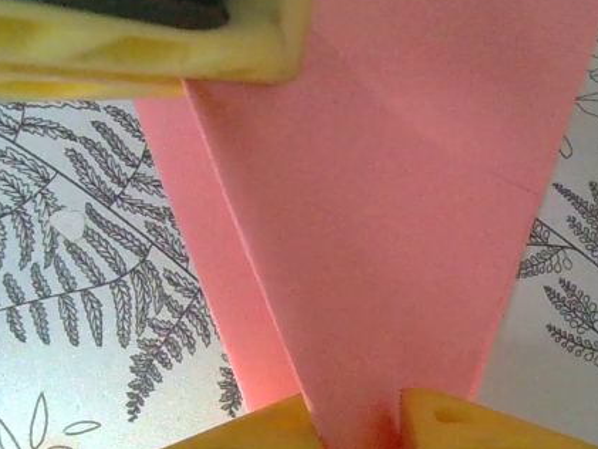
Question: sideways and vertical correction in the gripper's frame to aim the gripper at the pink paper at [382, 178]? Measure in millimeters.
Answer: right: 3 mm / up: 35 mm

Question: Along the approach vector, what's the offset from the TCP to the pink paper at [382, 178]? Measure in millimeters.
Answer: 21 mm

